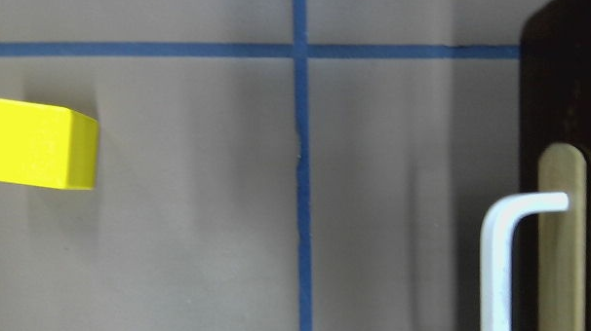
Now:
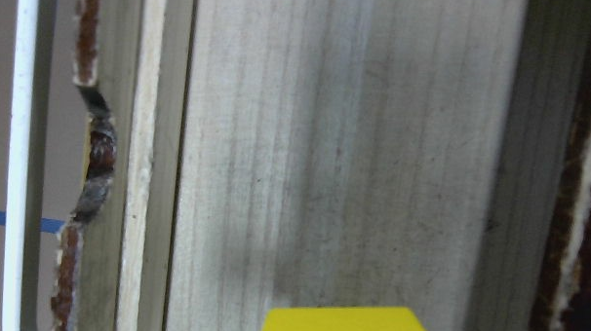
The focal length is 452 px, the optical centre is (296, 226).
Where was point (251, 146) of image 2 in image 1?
out of view
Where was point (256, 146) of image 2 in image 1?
out of view
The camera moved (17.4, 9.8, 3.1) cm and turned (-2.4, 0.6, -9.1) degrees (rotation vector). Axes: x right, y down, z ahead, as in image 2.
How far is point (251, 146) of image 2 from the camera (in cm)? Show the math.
Same point in image 1: out of view, so can't triangulate
Depth ≈ 20.3 cm
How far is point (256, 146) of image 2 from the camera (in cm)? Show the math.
Same point in image 1: out of view, so can't triangulate
Depth ≈ 20.3 cm
